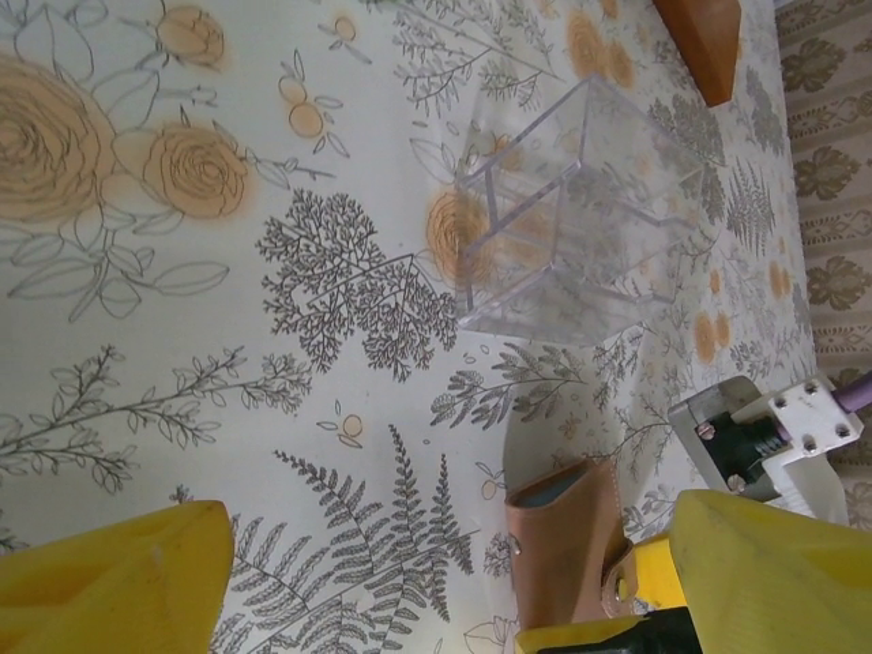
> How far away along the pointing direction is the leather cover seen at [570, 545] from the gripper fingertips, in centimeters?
9
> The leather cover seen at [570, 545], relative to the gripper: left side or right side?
right
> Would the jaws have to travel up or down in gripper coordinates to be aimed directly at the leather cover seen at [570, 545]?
down
